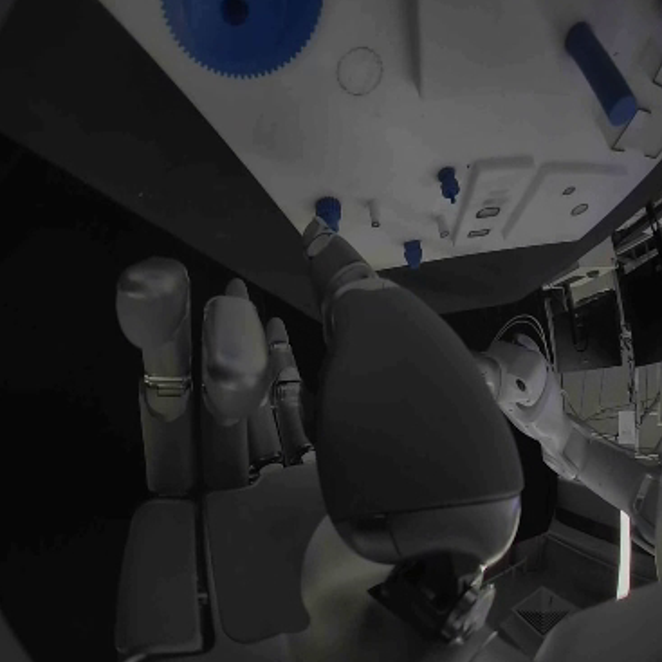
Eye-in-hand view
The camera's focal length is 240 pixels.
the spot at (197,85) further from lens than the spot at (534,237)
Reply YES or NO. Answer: NO
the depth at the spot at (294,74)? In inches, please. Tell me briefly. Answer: Close to 3.6 inches.
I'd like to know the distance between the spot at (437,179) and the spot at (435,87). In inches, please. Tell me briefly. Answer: Around 3.4 inches.
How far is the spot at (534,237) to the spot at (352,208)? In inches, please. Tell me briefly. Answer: About 9.7 inches apart.
